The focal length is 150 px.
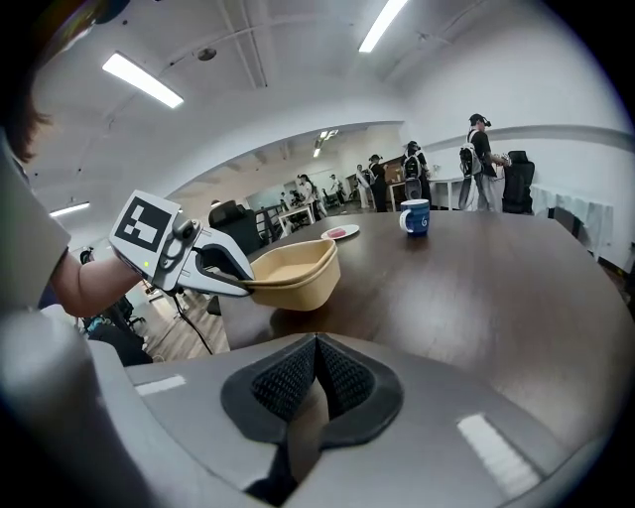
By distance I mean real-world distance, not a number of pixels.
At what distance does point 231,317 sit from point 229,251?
0.597 feet

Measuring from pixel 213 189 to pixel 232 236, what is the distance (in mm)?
4190

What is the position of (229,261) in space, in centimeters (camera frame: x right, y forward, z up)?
(-13.5, 21.3, -0.9)

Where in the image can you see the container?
(293, 273)

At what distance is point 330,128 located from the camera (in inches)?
93.77

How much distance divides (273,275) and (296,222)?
421.1 cm

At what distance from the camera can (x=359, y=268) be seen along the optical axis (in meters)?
0.335

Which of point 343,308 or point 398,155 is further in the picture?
point 398,155

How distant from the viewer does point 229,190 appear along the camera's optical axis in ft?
13.608

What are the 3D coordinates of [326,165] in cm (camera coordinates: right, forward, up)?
(34.6, 467.6, 309.2)

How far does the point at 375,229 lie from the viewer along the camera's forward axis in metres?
0.535

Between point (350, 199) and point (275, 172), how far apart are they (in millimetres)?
2756

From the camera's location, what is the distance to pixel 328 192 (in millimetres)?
5007

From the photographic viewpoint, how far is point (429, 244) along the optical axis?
326mm

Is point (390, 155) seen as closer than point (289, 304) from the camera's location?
No

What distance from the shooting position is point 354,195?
4.930m

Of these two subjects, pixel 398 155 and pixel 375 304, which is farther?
pixel 398 155

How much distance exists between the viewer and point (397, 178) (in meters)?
3.510
